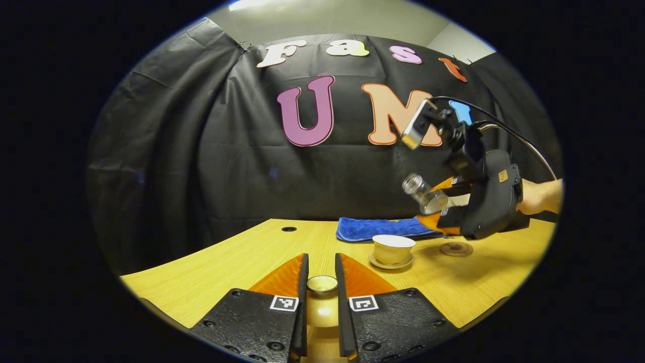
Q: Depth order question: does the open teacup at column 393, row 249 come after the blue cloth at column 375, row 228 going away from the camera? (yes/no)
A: No.
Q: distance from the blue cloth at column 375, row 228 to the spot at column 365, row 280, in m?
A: ~0.336 m
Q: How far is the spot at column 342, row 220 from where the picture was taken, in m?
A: 0.525 m, roughly.
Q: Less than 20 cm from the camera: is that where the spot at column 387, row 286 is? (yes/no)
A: Yes.
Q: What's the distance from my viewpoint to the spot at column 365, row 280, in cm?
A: 9.6 cm or so.
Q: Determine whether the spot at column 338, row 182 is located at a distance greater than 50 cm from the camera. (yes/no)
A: Yes.
